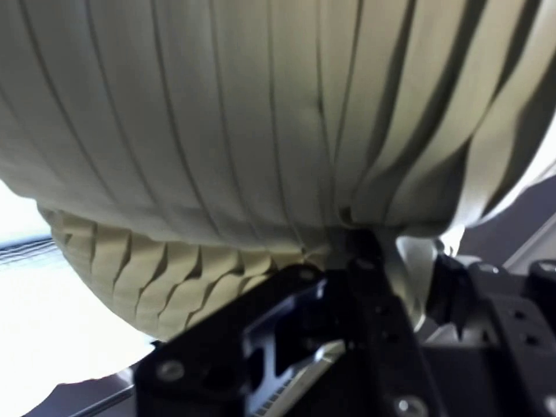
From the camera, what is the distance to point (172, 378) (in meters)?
0.083

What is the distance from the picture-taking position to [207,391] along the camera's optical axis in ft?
0.282

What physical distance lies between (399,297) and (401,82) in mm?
52

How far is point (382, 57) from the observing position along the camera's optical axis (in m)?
0.099

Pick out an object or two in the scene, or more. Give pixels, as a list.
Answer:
- cushion (211,115)

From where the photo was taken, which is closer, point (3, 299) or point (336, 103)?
point (336, 103)

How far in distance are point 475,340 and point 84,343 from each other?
864mm

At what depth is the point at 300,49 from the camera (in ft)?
0.335

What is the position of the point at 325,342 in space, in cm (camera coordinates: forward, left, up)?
(12.6, -1.4, -4.0)

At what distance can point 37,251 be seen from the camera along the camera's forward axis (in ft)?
2.370

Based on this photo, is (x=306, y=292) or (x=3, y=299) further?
(x=3, y=299)

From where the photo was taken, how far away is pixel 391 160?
0.379ft

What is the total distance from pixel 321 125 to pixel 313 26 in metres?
0.025

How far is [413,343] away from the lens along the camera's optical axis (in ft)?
0.282

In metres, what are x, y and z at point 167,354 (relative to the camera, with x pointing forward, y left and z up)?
(0.091, 0.023, -0.031)

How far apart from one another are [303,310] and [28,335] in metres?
0.763

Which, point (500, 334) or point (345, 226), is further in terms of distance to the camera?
point (345, 226)

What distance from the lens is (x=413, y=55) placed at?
3.80 inches
